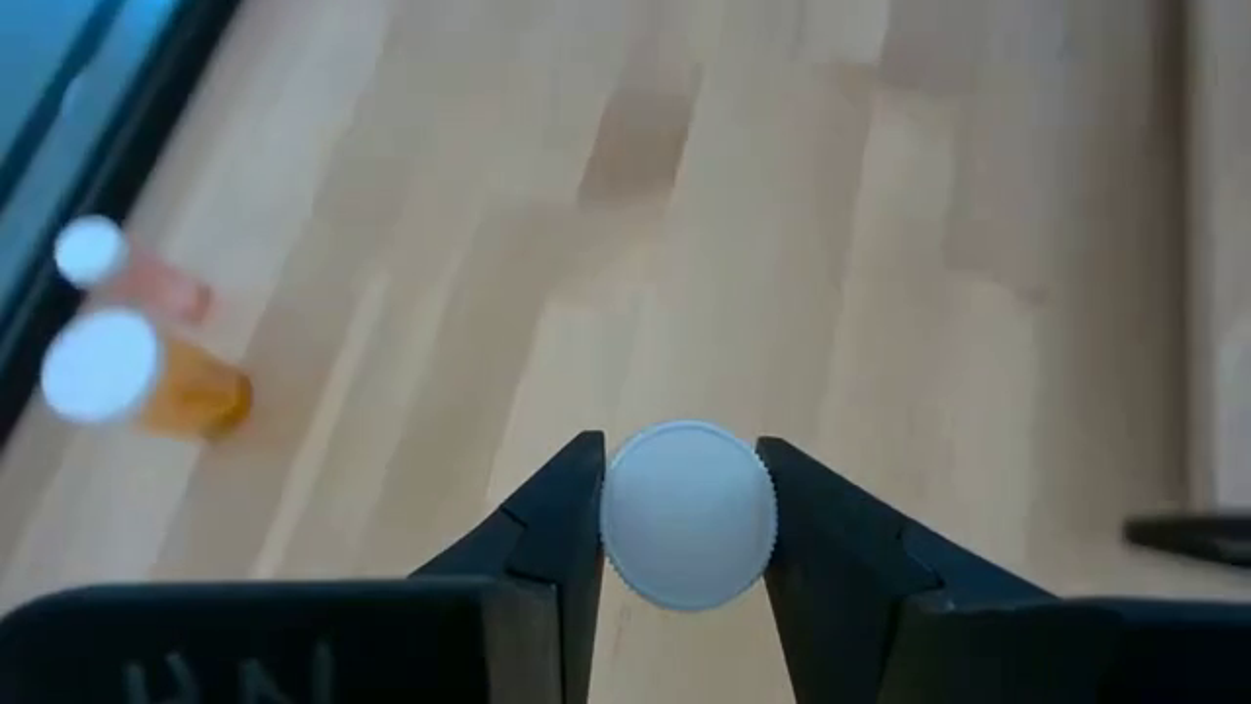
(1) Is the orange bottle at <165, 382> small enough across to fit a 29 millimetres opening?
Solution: no
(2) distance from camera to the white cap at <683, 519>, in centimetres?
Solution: 8.9 centimetres
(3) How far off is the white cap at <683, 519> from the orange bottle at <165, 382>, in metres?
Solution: 0.257 metres
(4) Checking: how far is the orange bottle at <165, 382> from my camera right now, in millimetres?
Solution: 254 millimetres
